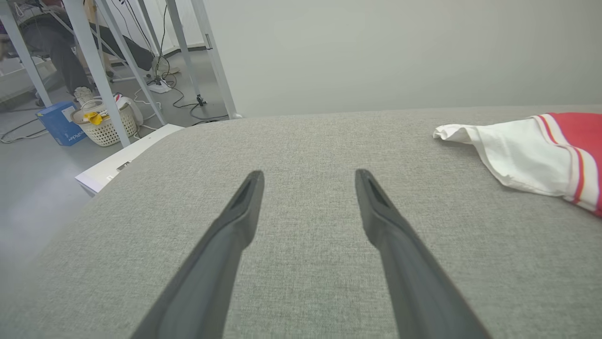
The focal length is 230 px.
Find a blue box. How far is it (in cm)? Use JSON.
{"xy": [59, 124], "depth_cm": 110.2}
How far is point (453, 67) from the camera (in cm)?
45.5
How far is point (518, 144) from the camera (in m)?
0.192
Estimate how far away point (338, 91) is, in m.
0.521
